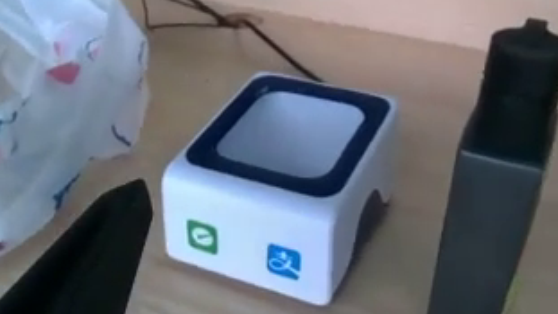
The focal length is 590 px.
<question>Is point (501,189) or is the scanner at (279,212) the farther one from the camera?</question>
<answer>the scanner at (279,212)</answer>
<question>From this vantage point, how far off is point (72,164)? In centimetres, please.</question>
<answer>~33.7 cm</answer>
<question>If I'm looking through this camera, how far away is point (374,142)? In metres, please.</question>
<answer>~0.302 m</answer>
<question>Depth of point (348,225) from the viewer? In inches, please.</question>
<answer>~11.2 in</answer>
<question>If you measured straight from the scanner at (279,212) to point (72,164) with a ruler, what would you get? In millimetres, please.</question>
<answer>~133 mm</answer>
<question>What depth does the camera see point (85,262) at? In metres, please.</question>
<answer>~0.095 m</answer>
